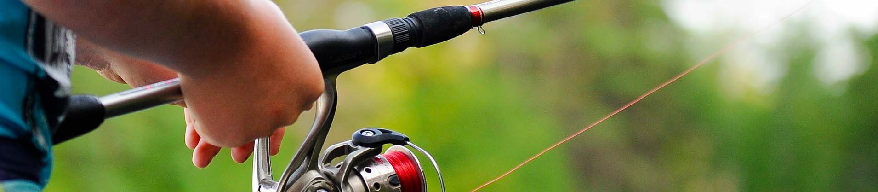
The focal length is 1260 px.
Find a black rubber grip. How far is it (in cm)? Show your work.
Pixel: (341, 49)
Opposite edges: (305, 42), (377, 50)
Apparent span = √((377 − 305)² + (50 − 42)²) = 72 px
Real span ≈ 5.5 cm
Distance from the camera = focal length × real span / apparent span = 1260 × 5.5 / 72 = 96.2 cm
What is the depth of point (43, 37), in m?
0.768
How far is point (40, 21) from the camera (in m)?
0.766
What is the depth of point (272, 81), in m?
0.848
